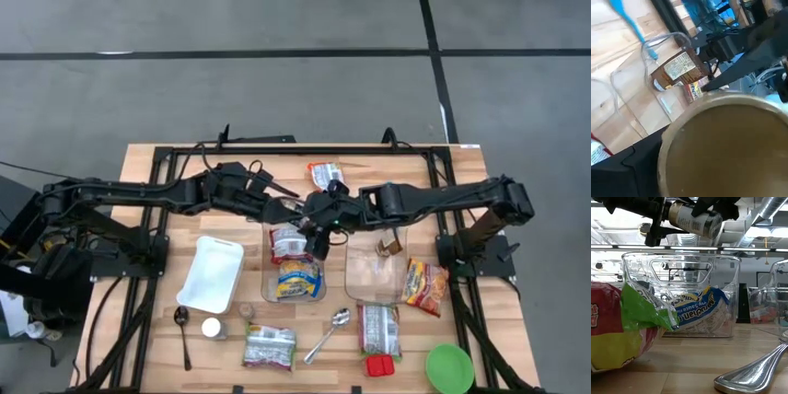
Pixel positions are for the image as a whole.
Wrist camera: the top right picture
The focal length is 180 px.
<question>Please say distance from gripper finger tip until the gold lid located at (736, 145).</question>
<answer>Close to 0.040m.</answer>
